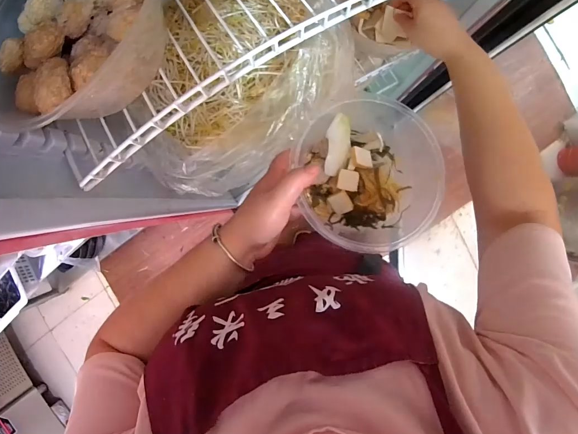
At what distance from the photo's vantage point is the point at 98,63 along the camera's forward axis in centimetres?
16.8

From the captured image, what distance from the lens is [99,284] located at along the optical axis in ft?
4.83

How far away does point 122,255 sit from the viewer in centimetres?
140.5

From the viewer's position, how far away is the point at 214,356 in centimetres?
22.7

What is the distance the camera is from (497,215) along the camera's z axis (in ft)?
0.96

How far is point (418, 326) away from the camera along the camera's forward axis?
0.24 metres

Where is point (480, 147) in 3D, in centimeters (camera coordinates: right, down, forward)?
(19.9, -7.6, 31.5)

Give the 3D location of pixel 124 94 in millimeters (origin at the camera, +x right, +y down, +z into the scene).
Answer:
(-121, -89, 217)

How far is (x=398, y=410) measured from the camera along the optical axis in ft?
0.61

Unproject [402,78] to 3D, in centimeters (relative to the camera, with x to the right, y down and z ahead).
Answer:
(27.2, -34.3, 76.2)

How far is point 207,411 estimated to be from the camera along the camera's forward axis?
188mm

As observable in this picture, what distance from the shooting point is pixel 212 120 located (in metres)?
0.46
